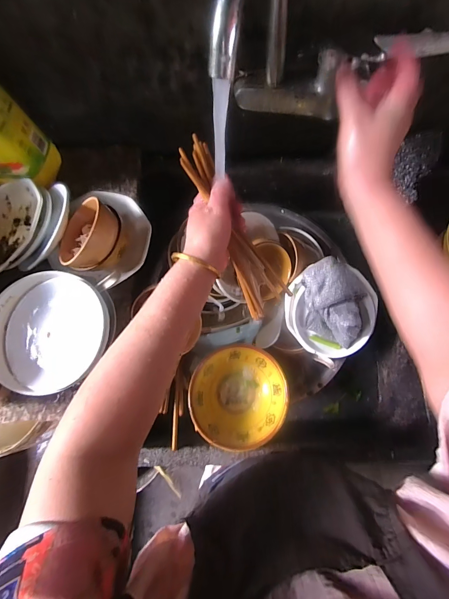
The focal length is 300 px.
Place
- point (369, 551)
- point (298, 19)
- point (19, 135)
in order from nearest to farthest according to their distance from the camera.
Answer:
1. point (369, 551)
2. point (298, 19)
3. point (19, 135)

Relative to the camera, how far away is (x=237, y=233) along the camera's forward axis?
374mm

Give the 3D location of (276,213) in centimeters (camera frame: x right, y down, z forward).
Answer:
(11.8, -19.2, 64.0)

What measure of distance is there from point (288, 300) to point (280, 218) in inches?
7.24

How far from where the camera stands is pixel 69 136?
1.890 feet

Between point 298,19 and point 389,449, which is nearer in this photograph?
point 298,19

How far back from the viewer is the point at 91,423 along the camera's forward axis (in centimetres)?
26.5

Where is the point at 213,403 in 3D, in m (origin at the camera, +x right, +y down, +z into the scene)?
(-0.016, 0.190, 0.574)

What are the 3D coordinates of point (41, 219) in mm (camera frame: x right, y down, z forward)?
(-296, -134, 507)

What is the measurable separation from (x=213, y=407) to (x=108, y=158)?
52.5 centimetres

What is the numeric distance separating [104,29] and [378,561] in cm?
66.4

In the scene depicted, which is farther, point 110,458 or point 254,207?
point 254,207

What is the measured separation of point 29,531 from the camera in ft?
0.749

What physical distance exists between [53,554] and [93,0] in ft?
1.911

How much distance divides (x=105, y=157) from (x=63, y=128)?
0.081 metres

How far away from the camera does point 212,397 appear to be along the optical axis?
0.576 metres

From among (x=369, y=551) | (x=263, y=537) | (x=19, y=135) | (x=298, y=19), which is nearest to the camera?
(x=369, y=551)

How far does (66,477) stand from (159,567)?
0.104 metres

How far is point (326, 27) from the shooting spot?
0.384 meters

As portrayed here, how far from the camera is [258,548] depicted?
0.844ft

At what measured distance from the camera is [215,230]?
316 millimetres

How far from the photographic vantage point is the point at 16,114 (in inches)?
18.49

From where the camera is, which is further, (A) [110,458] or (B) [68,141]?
(B) [68,141]
